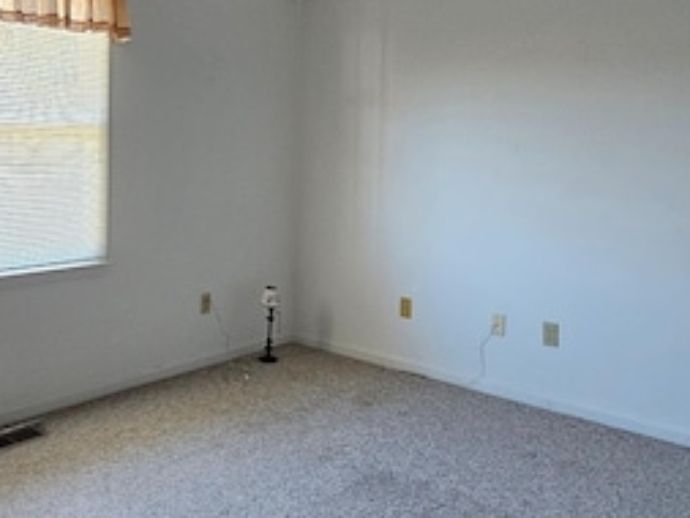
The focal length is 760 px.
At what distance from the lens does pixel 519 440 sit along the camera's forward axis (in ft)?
11.7

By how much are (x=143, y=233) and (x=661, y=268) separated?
8.14 feet

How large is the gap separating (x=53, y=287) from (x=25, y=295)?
0.14 meters

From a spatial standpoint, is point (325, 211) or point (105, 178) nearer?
point (105, 178)

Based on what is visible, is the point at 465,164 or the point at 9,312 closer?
the point at 9,312

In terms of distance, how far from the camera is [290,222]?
482 cm

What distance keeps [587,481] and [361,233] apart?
1.92 m

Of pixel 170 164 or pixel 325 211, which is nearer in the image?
pixel 170 164

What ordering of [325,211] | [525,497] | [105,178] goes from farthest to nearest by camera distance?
[325,211] > [105,178] > [525,497]

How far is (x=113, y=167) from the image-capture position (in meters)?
3.63

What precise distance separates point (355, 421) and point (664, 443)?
53.3 inches

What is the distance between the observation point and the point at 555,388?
13.1ft

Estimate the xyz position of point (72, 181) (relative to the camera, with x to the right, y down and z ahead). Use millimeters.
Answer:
(-1317, -376, 3470)

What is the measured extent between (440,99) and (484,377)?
150 cm

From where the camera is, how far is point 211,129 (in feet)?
13.6

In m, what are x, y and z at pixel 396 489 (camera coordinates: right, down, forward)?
(0.17, 0.86, 3.02)

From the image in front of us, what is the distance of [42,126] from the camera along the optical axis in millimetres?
3290

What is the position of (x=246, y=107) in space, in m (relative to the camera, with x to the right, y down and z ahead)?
(-0.59, -0.90, 4.36)

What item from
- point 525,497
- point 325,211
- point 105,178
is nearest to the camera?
point 525,497

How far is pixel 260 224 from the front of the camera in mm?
4584

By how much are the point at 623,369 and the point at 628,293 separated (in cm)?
36

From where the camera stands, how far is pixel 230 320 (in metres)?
4.47

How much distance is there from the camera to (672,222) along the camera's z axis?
142 inches
